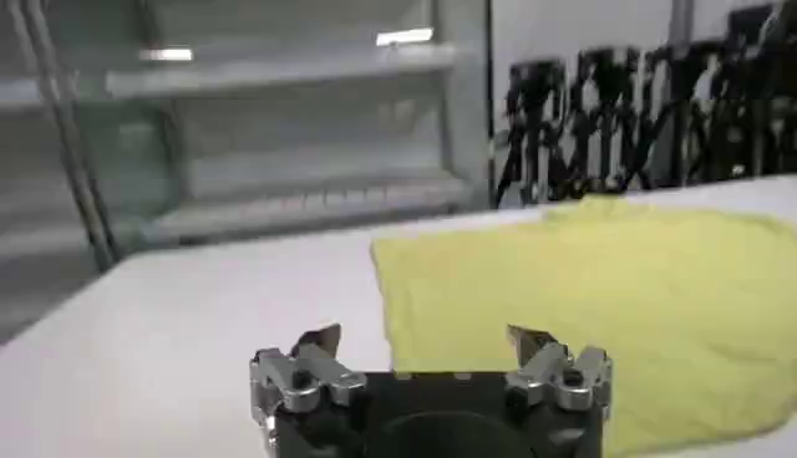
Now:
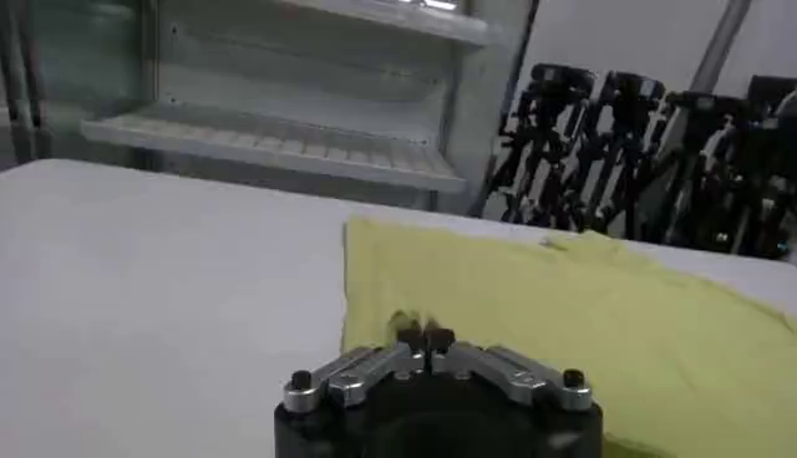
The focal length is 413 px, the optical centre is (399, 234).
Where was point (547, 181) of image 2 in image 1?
[549, 165]
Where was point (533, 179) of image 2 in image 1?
[538, 168]
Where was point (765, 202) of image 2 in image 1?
[773, 125]
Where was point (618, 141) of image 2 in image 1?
[607, 110]
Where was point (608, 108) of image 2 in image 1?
[588, 84]
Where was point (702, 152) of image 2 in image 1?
[694, 97]
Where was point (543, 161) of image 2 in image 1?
[541, 148]
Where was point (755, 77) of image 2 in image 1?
[731, 12]
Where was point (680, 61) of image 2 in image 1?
[650, 20]
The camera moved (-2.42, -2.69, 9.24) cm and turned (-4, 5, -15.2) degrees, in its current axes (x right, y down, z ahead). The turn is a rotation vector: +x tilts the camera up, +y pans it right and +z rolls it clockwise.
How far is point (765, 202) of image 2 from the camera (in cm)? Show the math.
Same point in image 1: (773, 125)
Lens distortion: small
Without the rotation = (773, 125) rotated by (4, -5, 15.2) degrees = (734, 195)
Shift in x = 734 − 765 = -31 px
Pixels from centre = 734 − 399 = 335 px
Depth = (focal length × move right − pixels from centre × move ahead) ÷ shift = (413 × (-2.42) − 335 × 9.24) ÷ (-31) = (-999.46 − 3095.4) ÷ (-31) = -4094.86 ÷ (-31) = 132.1 cm
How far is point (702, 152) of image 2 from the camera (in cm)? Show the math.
Same point in image 1: (694, 97)
Lens distortion: small
Without the rotation = (694, 97) rotated by (4, -5, 15.2) degrees = (675, 149)
Shift in x = 675 − 702 = -27 px
Pixels from centre = 675 − 399 = 276 px
Depth = (focal length × move right − pixels from centre × move ahead) ÷ shift = (413 × (-2.42) − 276 × 9.24) ÷ (-27) = (-999.46 − 2550.24) ÷ (-27) = -3549.7 ÷ (-27) = 131.5 cm
